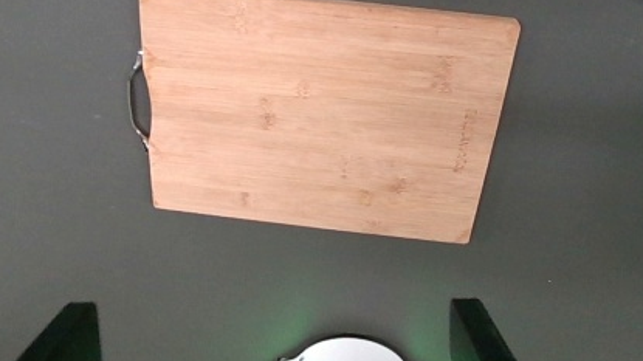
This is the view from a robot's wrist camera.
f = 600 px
### How far is the cutting board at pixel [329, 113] displaced vertically from the end effector's aim, in the end effector frame?
Options: up by 25 mm | down by 25 mm
up by 25 mm

### From the camera, how far is the cutting board?
Options: 561 mm | 313 mm
561 mm

### Operator question: is the cutting board to the gripper's left in this view?
Options: Yes | No
No

